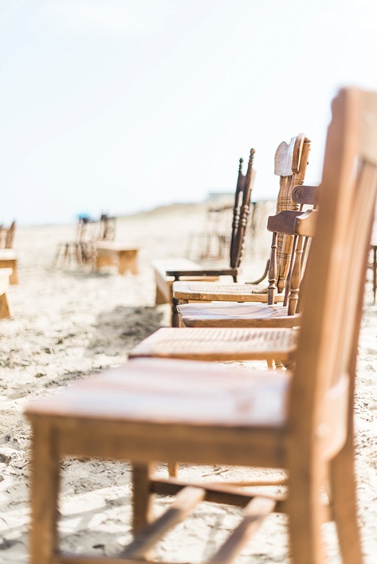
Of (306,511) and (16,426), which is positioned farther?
(16,426)

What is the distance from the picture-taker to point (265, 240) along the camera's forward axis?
1588 centimetres

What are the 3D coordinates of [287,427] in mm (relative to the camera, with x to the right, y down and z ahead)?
(166, 245, 1026)

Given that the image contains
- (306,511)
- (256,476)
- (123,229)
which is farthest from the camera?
(123,229)

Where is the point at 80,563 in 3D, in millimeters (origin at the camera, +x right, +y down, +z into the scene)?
(-209, 543, 1175)

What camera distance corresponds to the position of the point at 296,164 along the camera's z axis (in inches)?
127

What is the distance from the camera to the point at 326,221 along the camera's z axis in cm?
101

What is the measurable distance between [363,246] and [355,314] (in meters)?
0.16

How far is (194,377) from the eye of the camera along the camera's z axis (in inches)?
51.6

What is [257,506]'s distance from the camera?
1.50 m

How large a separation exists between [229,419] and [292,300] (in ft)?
5.08

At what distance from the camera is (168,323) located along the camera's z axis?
226 inches

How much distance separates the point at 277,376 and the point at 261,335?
50 cm

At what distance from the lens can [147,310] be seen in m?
6.44

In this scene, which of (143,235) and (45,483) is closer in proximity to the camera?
(45,483)

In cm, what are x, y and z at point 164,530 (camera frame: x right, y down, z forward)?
(-5, 56, 138)

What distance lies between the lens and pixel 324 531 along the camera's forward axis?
74.0 inches

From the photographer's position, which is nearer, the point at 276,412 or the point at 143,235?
the point at 276,412

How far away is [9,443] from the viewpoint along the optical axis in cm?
267

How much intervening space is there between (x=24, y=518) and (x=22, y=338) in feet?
10.5

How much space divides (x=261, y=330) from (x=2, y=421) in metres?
1.58

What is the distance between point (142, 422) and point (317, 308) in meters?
0.36

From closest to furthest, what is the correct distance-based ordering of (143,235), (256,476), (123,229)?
(256,476)
(143,235)
(123,229)
